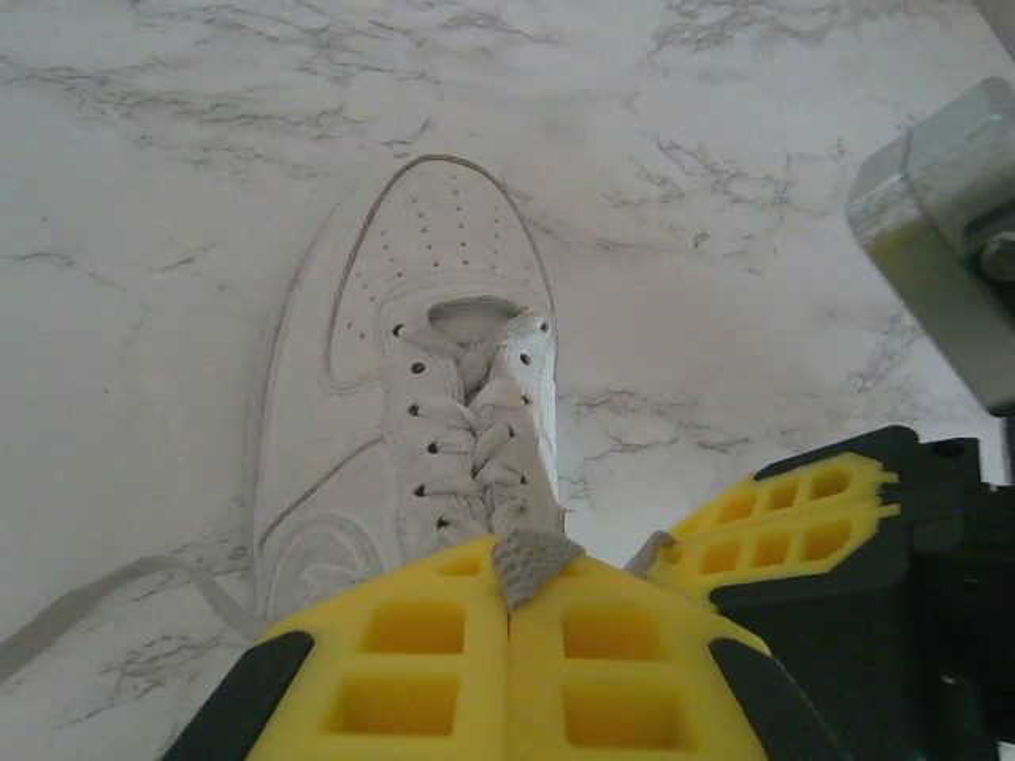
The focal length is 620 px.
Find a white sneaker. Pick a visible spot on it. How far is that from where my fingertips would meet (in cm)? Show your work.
Where the fingertips would meet: at (511, 571), depth ≈ 9.5 cm
White sneaker: at (406, 427), depth ≈ 16.4 cm
Ahead = object depth - fingertip depth = 16.4 - 9.5 = 6.9 cm
Right of the fingertips ≈ -2.7 cm
Down from the fingertips ≈ -1.7 cm
Total distance = sqrt(ahead^2 + right^2 + down^2) = sqrt(6.9^2 + (-2.7)^2 + (-1.7)^2) = 7.6 cm
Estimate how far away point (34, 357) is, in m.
0.200
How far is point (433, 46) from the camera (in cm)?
30.5
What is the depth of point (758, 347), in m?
0.308
